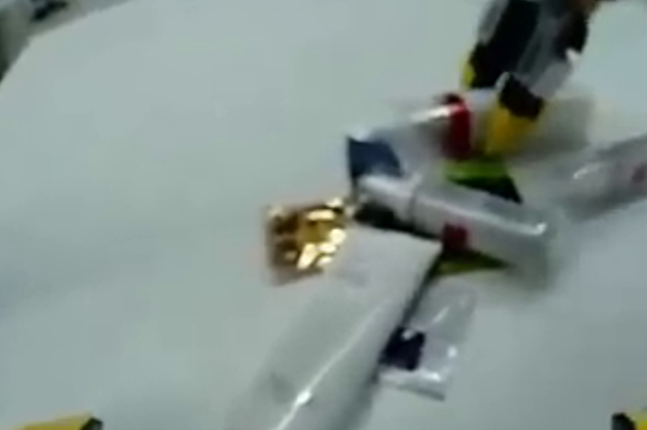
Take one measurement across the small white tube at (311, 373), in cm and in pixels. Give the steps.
Physical size ≈ 4.8 cm
Opposite edges: (275, 352), (361, 403)
Size in the image = √((361 − 275)² + (403 − 352)²) = 100 px
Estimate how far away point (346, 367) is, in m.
0.210
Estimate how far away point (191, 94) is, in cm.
48.0
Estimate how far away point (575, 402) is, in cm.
20.2
